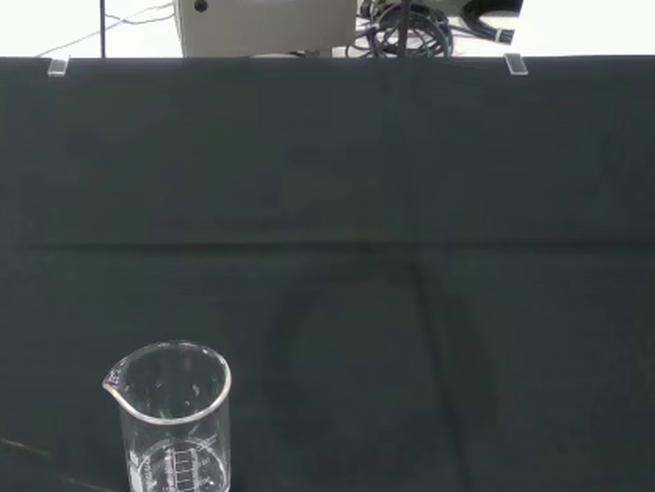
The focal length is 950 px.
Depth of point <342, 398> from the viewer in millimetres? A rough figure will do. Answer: 669 mm.
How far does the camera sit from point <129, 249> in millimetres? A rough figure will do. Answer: 785 mm.
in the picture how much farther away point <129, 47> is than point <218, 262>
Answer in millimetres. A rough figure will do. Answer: 1765 mm.
